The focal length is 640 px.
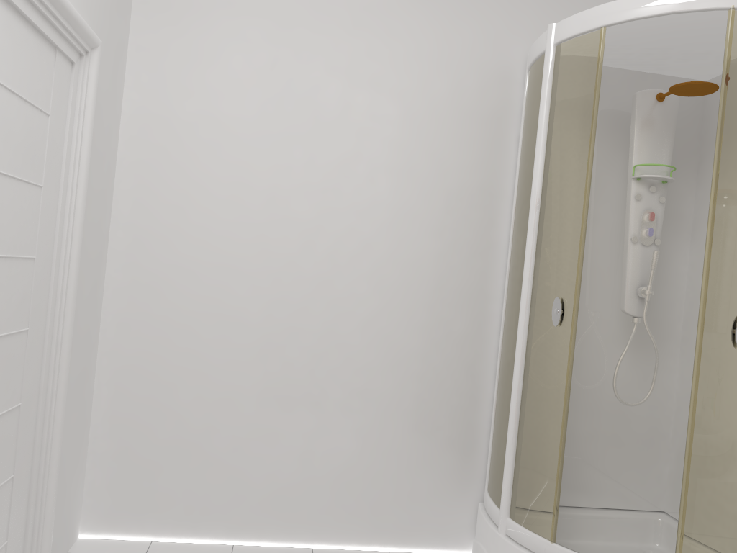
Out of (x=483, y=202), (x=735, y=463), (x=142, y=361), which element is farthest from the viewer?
(x=483, y=202)

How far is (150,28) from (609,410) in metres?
2.59

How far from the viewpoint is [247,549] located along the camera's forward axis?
266 centimetres

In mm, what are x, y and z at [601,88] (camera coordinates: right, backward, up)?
(1044, -2862, 841)

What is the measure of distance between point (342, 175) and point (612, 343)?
1.43 metres

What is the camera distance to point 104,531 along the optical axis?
8.63 feet

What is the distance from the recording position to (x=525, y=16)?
9.31ft

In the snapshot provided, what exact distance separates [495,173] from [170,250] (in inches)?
56.6

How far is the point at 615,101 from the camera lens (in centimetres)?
287

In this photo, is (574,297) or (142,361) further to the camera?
(142,361)

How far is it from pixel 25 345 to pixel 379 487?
1.57 m

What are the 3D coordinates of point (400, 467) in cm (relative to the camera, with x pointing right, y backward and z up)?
(14, -279, -83)

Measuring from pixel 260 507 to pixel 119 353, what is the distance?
875 mm

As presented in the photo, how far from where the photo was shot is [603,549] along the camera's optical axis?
9.05 ft

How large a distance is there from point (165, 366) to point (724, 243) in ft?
6.98

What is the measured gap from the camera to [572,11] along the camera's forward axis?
287cm

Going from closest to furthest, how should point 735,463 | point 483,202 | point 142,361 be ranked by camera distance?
point 735,463 → point 142,361 → point 483,202

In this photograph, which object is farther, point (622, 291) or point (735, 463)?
point (622, 291)

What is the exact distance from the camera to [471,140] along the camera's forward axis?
2.81 metres

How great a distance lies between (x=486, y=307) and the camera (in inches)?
111

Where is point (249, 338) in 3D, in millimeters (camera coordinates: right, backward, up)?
(-503, -2697, -260)

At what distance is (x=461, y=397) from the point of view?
9.25ft

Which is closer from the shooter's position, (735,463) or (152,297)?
(735,463)
